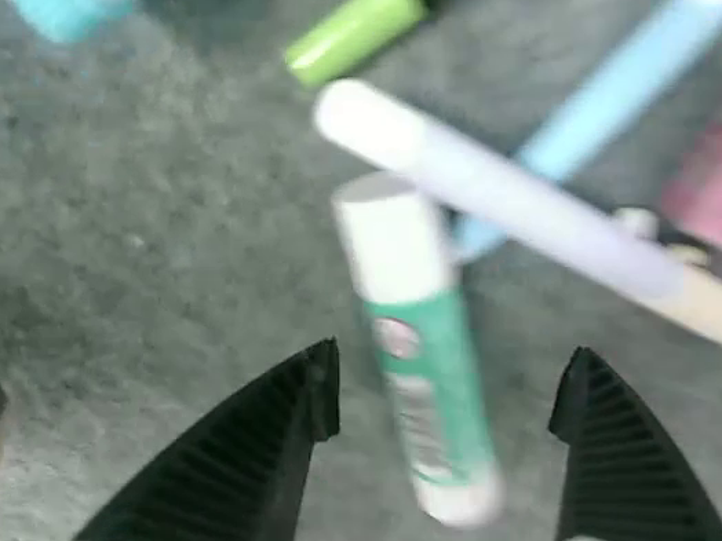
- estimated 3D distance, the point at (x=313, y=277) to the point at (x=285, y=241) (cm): 1.1
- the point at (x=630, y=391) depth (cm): 11.3
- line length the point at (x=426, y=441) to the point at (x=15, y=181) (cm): 10.7
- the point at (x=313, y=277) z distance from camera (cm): 14.5
